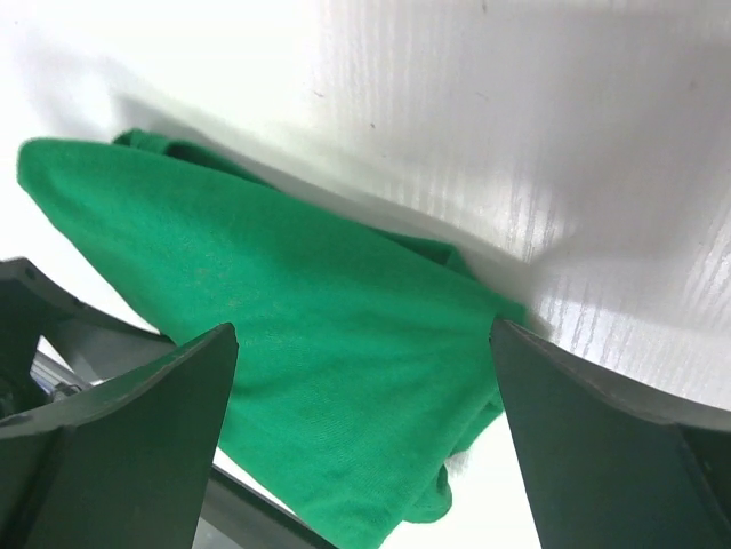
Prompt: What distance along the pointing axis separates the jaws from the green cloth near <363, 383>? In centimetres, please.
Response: 1.0 centimetres from the fingertips.

